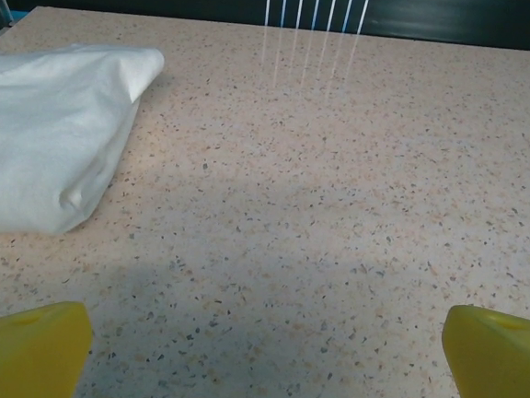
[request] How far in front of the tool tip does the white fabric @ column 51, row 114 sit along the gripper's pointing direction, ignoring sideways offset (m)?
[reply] ~0.119 metres.
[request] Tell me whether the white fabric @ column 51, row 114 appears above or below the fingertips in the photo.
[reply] Above.
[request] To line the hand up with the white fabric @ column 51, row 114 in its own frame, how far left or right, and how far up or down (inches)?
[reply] 4.5 inches left; 0.9 inches up.
